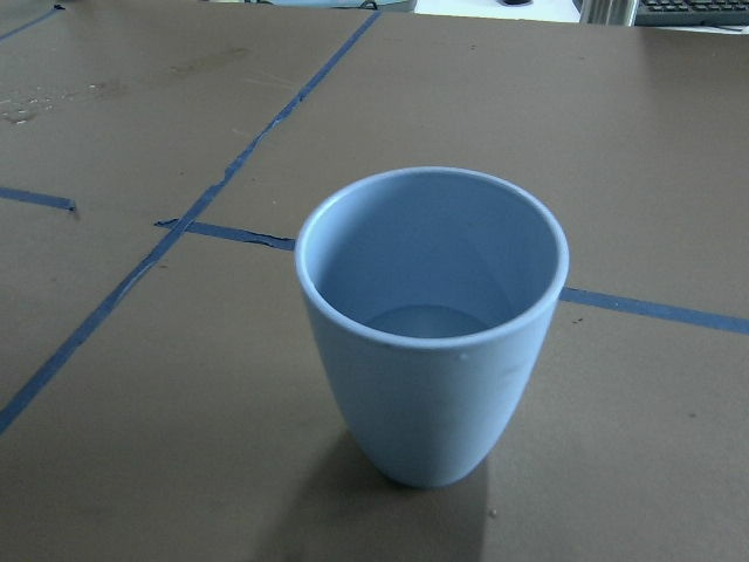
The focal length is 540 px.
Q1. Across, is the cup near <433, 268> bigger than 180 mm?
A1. no

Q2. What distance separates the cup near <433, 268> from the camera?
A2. Somewhere near 208 mm.

